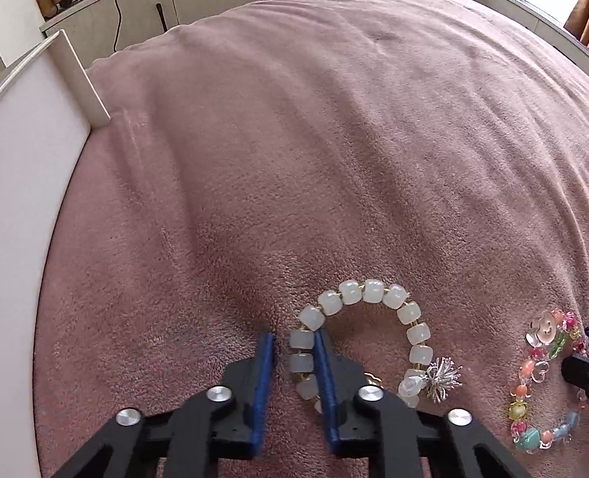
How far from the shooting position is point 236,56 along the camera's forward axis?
0.219 m

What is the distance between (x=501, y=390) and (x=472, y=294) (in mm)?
49

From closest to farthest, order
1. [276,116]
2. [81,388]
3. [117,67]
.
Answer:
[81,388] < [276,116] < [117,67]

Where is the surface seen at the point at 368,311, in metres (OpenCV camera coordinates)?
(0.031, 0.031, 0.120)

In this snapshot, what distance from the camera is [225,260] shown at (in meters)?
0.132

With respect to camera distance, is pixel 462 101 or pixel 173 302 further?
pixel 462 101

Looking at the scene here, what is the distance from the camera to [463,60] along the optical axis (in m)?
0.227

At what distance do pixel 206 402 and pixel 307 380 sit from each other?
4.9 centimetres

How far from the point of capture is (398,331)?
0.115 metres

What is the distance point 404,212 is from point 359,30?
0.236 metres

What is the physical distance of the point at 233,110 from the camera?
181mm

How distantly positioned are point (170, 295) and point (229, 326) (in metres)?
0.033

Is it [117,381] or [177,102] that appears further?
[177,102]

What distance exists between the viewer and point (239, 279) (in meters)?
0.128

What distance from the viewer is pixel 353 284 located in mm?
122

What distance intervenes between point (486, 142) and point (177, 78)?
24.5 cm

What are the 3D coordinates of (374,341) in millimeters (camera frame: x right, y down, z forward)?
(34, 42, 114)

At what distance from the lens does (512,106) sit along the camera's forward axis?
0.192 m

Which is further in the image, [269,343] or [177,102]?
[177,102]

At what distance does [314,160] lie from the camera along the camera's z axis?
0.515ft

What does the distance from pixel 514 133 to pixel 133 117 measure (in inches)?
11.71

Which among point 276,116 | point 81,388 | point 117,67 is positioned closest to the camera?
point 81,388

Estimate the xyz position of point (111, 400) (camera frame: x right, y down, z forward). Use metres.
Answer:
(-0.084, 0.072, 0.101)
